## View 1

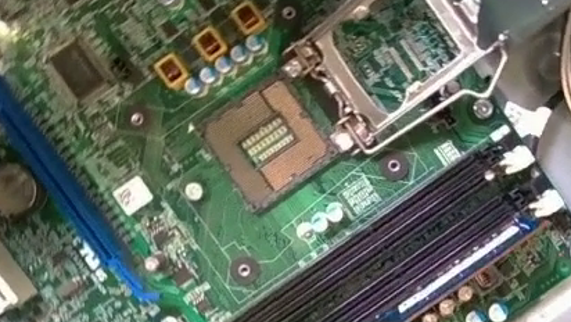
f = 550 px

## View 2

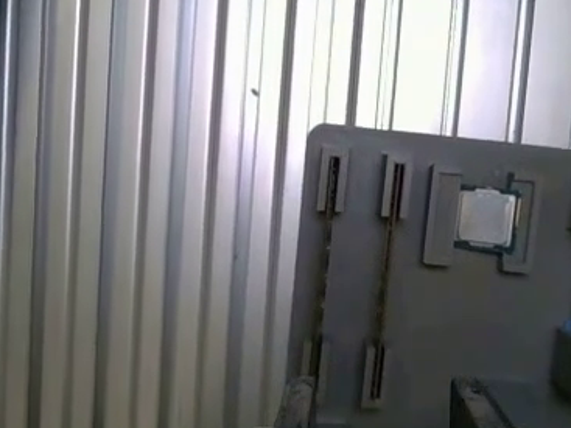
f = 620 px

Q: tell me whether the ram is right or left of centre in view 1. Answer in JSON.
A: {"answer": "right"}
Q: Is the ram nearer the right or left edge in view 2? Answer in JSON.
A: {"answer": "right"}
